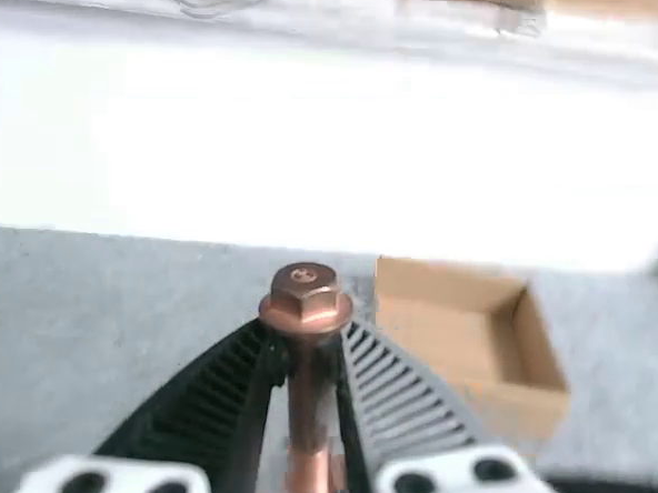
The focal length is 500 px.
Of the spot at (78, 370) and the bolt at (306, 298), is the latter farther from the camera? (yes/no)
No
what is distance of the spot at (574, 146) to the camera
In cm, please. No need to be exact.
51 cm
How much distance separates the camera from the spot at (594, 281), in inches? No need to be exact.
24 in
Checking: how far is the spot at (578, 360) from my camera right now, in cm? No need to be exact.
49 cm
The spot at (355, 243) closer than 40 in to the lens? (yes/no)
Yes
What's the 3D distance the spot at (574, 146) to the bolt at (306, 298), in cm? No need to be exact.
49 cm
